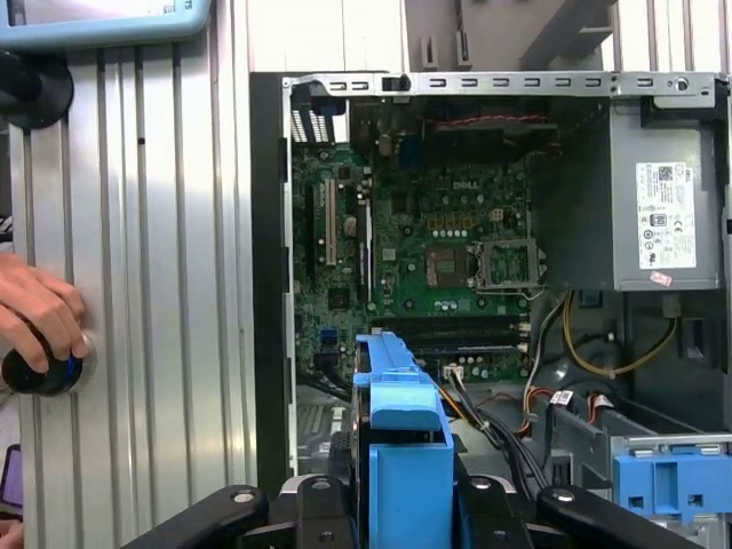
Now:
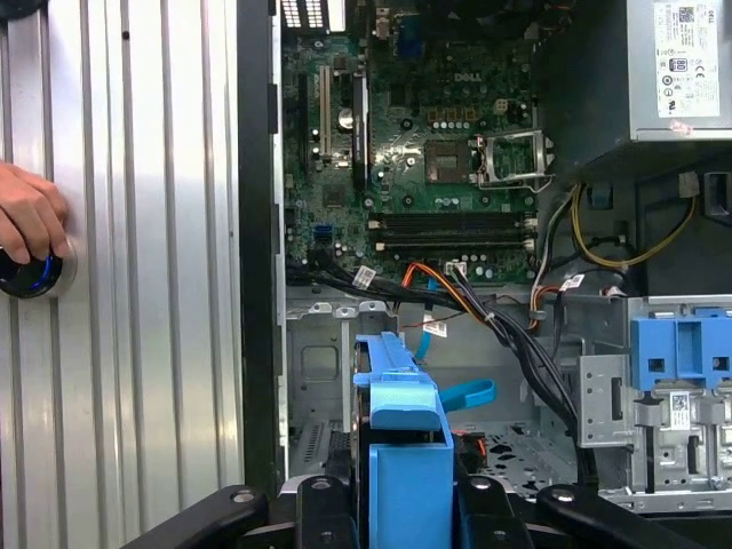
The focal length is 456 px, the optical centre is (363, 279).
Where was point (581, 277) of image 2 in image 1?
[570, 393]
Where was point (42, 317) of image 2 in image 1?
[64, 409]
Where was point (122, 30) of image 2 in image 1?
[138, 136]
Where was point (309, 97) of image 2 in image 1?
[315, 206]
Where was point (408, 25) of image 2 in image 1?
[409, 142]
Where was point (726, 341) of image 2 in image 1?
[701, 480]
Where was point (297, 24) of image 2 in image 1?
[303, 137]
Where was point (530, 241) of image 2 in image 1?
[523, 345]
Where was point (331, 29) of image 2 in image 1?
[335, 141]
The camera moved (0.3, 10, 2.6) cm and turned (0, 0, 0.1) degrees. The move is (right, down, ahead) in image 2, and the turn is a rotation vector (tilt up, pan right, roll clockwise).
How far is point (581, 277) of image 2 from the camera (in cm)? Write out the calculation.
In image 1: (570, 393)
Lens distortion: small
Corrected for the turn = (570, 393) rotated by (0, 0, -0.1) degrees = (570, 393)
Disparity in y = 393 - 277 = 116 px
Pixels from centre = 393 - 279 = 114 px
Depth = (focal length * move down - pixels from centre * move ahead) / disparity = (456 * 10 - 114 * 2.6) / 116 = (4560 - 296.4) / 116 = 4263.6 / 116 = 36.8 cm
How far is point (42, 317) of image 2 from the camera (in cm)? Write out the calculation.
In image 1: (64, 409)
Lens distortion: small
Corrected for the turn = (64, 409) rotated by (0, 0, -0.1) degrees = (64, 410)
Disparity in y = 410 - 317 = 93 px
Pixels from centre = 410 - 279 = 131 px
Depth = (focal length * move down - pixels from centre * move ahead) / disparity = (456 * 10 - 131 * 2.6) / 93 = (4560 - 340.6) / 93 = 4219.4 / 93 = 45.4 cm
